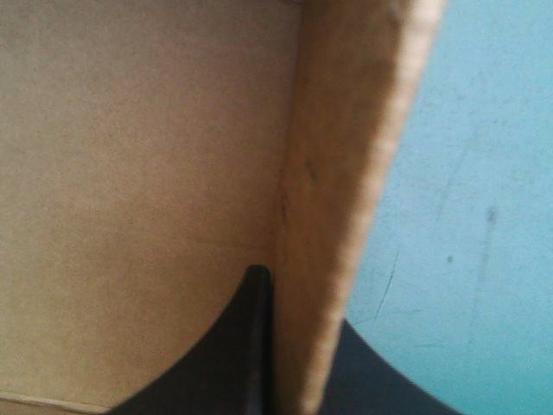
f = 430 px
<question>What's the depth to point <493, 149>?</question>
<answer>Depth: 25.9 cm.</answer>
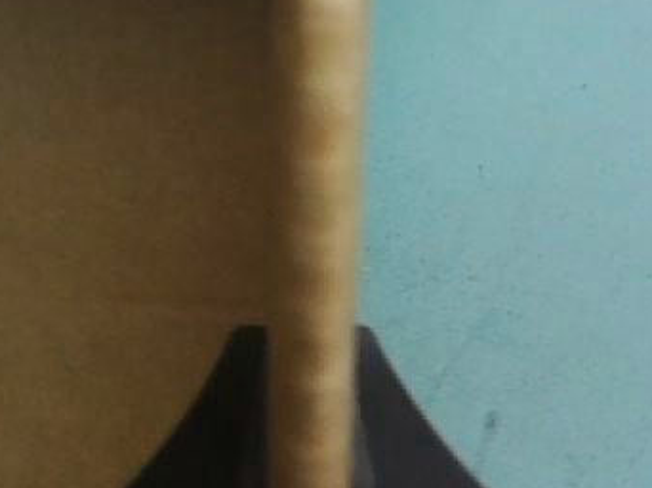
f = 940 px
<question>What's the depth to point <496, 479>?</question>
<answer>Depth: 47.5 cm.</answer>
